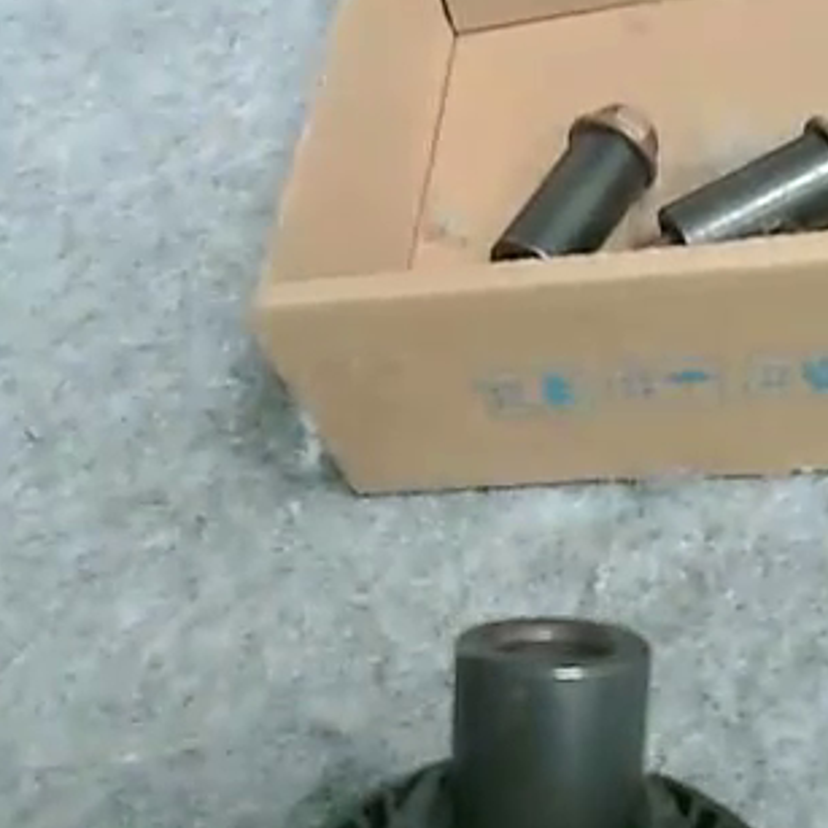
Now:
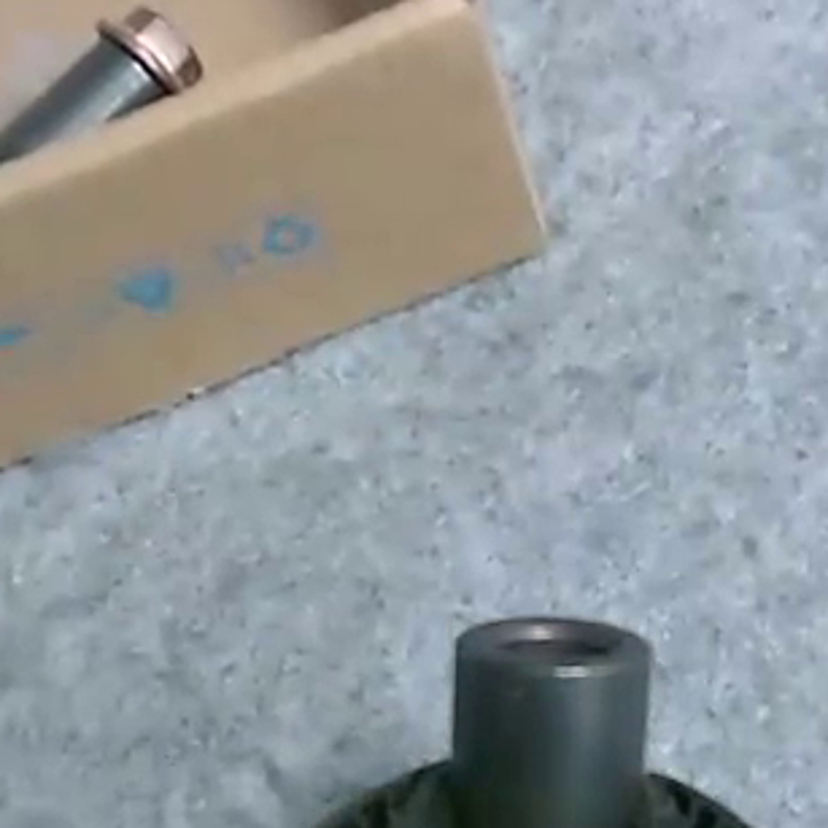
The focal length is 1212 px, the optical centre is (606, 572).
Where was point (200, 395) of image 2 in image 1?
[806, 474]
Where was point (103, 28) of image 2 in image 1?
[816, 124]
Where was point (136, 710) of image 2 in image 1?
[688, 746]
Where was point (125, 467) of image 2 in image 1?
[717, 518]
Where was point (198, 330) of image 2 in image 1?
out of view
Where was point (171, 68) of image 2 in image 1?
out of view
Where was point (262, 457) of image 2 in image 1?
out of view
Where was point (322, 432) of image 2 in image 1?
out of view
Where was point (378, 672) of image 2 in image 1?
out of view
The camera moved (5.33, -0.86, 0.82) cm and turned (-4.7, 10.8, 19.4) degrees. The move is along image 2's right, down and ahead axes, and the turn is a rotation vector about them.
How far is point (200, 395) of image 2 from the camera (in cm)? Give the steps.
In image 1: (806, 474)
Lens distortion: small
With the camera's turn undone = (806, 474) rotated by (4.7, -10.8, -19.4) degrees = (520, 353)
Disparity in x = 520 - 200 = 320 px
Pixels from centre = 520 - 606 = -86 px
Depth = (focal length · move right - pixels from centre · move ahead) / disparity = (1212 · 5.33 - (-86) · 0.82) / 320 = (6459.96 - (-70.52)) / 320 = 6530.48 / 320 = 20.4 cm
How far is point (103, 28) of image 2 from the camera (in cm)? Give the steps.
In image 1: (816, 124)
Lens distortion: small
With the camera's turn undone = (816, 124) rotated by (4.7, -10.8, -19.4) degrees = (411, 3)
Disparity in x = 411 - 103 = 308 px
Pixels from centre = 411 - 606 = -195 px
Depth = (focal length · move right - pixels from centre · move ahead) / disparity = (1212 · 5.33 - (-195) · 0.82) / 308 = (6459.96 - (-159.9)) / 308 = 6619.86 / 308 = 21.5 cm
